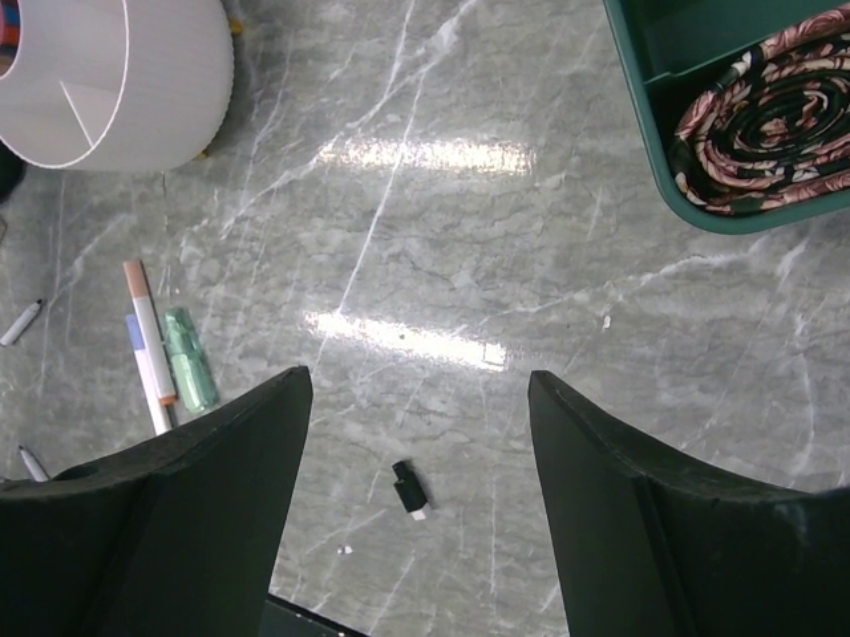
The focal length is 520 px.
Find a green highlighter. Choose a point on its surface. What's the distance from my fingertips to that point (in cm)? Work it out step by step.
Where the fingertips would meet: pixel (416, 380), depth ~ 14.9 cm
Green highlighter: pixel (195, 385), depth ~ 41.4 cm
Forward = object depth - fingertip depth = 41.4 - 14.9 = 26.5 cm
Right of the fingertips ~ -18.5 cm
Down from the fingertips ~ 3.7 cm
Distance = sqrt(forward**2 + right**2 + down**2) = sqrt(26.5**2 + (-18.5)**2 + 3.7**2) = 32.5 cm
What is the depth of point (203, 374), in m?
0.42
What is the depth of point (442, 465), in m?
0.35
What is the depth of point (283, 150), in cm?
35.3
